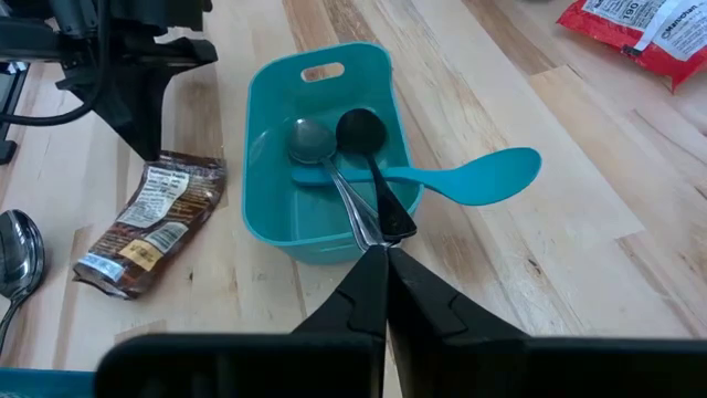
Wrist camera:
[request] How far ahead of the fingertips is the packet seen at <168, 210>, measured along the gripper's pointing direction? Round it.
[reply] That'd be 16 cm.
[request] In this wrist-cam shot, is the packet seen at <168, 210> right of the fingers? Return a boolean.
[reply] false
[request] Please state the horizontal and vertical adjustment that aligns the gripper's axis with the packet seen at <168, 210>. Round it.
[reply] Move 15 cm left and 5 cm down.
